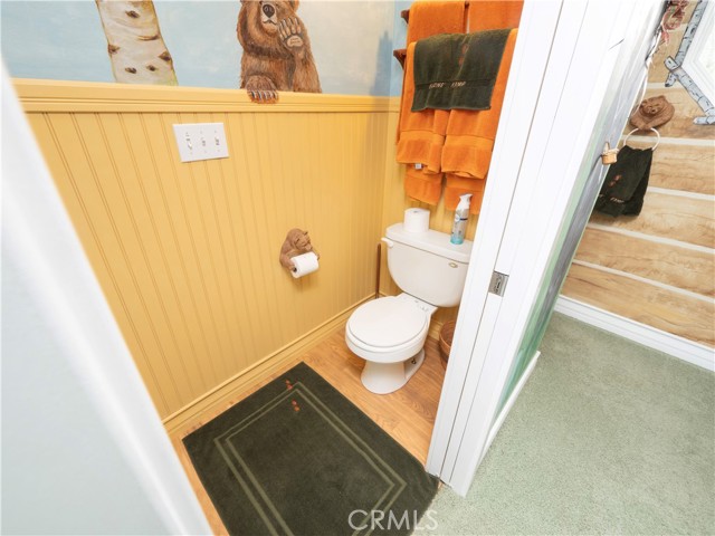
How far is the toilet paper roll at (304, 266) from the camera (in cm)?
145.5
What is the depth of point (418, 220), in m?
1.544
